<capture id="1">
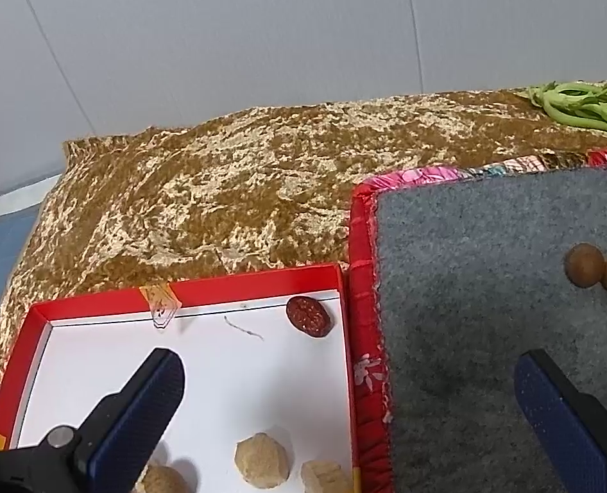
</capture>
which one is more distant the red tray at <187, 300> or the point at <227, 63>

The point at <227, 63>

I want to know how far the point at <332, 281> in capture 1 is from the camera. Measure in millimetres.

About 203 mm

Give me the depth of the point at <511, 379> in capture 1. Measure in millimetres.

About 152 mm

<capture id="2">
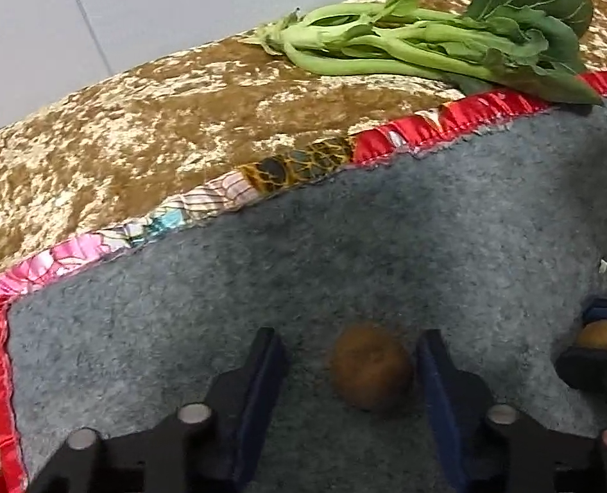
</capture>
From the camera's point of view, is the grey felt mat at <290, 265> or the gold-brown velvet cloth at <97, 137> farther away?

The gold-brown velvet cloth

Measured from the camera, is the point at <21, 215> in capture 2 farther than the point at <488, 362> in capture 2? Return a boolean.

True

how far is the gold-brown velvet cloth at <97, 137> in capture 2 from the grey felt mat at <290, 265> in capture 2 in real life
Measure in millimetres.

About 120 mm

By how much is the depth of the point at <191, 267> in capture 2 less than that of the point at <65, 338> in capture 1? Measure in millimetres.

120 mm

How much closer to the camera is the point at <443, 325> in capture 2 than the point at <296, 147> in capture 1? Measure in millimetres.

185 mm

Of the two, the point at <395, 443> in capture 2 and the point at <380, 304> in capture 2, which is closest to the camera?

The point at <395, 443> in capture 2

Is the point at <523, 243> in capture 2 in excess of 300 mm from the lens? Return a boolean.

False

